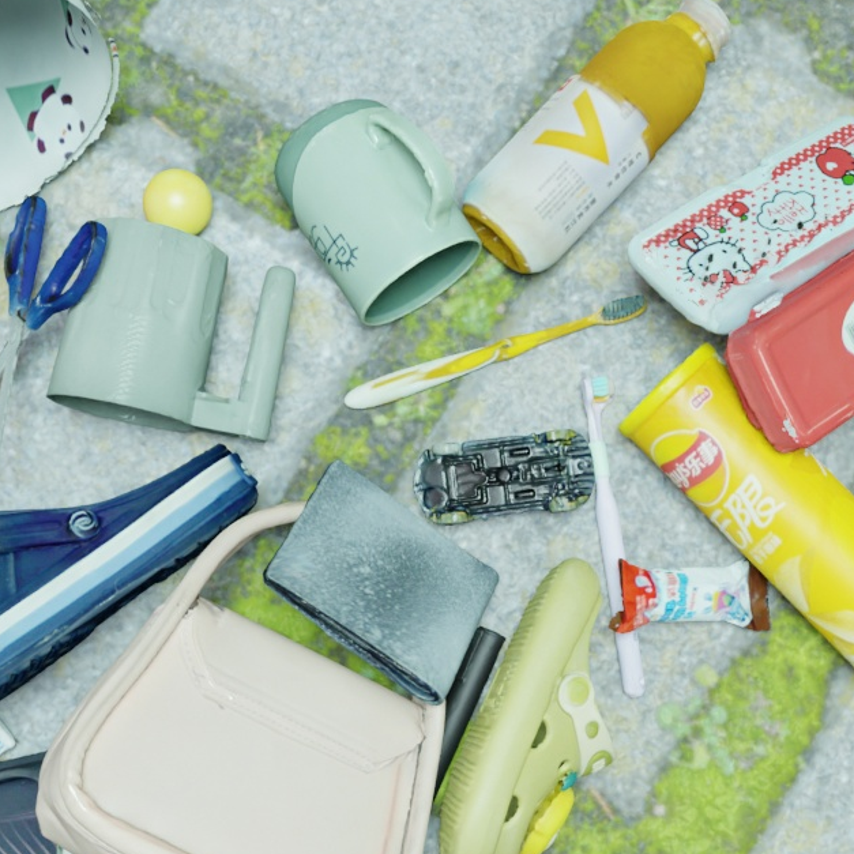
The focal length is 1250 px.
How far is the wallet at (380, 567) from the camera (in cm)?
68.8
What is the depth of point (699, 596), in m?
0.708
